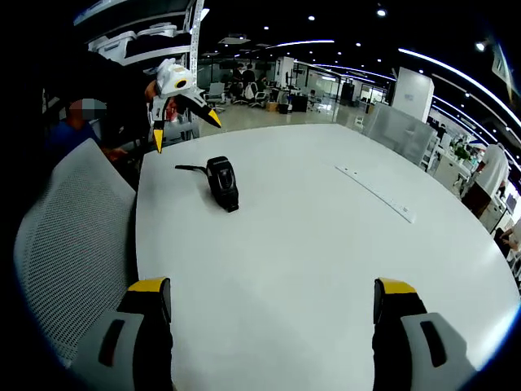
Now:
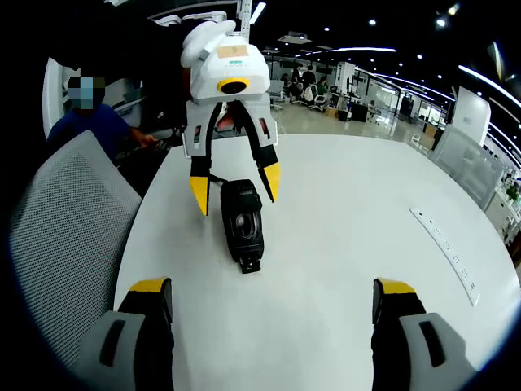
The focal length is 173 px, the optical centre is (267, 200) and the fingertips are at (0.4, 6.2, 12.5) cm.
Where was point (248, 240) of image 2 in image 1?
[229, 188]
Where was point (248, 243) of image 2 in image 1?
[229, 190]
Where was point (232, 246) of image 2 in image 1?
[219, 196]
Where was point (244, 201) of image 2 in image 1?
[224, 166]
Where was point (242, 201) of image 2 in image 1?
[222, 166]
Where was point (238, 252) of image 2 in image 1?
[224, 198]
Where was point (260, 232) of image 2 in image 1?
[235, 186]
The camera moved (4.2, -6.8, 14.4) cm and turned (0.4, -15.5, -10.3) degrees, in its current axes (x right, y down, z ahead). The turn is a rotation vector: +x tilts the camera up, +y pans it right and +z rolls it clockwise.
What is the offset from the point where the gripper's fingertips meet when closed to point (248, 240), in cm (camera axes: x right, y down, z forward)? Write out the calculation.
In image 1: (229, 188)
Lens distortion: small
Corrected for the turn = (229, 188) rotated by (-0.4, 15.5, 10.3) degrees = (279, 187)
Disparity in y = 187 - 240 = -53 px
Pixels from centre = 187 - 200 = -13 px
Depth = (focal length · move down - pixels from centre · move ahead) / disparity = (173 · (-6.8) - (-13) · 14.4) / (-53) = (-1176.4 - (-187.2)) / (-53) = -989.2 / (-53) = 18.7 cm
Right of the camera ≈ -2.0 cm
Down from the camera ≈ 4.5 cm
From the fingertips = (right, down, depth) - fingertips = (-2.0, 4.5, 18.7) - (0.4, 6.2, 12.5) = (-2.4, -1.7, 6.2) cm
Would closing now pinch that exact spot? no
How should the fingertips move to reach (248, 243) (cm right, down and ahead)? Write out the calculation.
In image 1: (229, 190)
Lens distortion: small
Corrected for the turn = (229, 190) rotated by (-0.4, 15.5, 10.3) degrees = (278, 189)
Disparity in y = 189 - 243 = -54 px
Pixels from centre = 189 - 200 = -11 px
Depth = (focal length · move down - pixels from centre · move ahead) / disparity = (173 · (-6.8) - (-11) · 14.4) / (-54) = (-1176.4 - (-158.4)) / (-54) = -1018 / (-54) = 18.9 cm
Right of the camera = (x - centre x) · depth / focal length = (248 - 267) · 18.9 / 173 = -2.1 cm
Down from the camera = (y - centre y) · depth / focal length = (243 - 200) · 18.9 / 173 = 4.7 cm
From the fingertips = (right, down, depth) - fingertips = (-2.1, 4.7, 18.9) - (0.4, 6.2, 12.5) = (-2.5, -1.5, 6.4) cm
Would closing now pinch that exact spot? no
